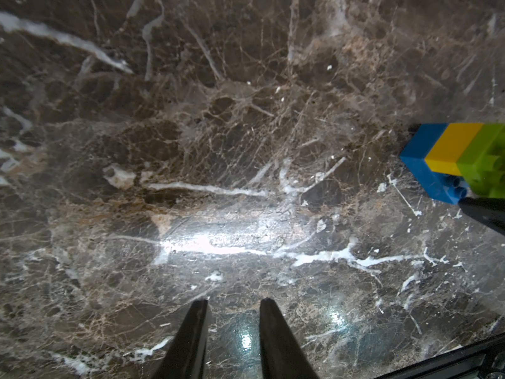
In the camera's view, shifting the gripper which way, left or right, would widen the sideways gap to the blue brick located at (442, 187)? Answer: left
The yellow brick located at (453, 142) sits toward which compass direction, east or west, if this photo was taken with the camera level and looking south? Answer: west
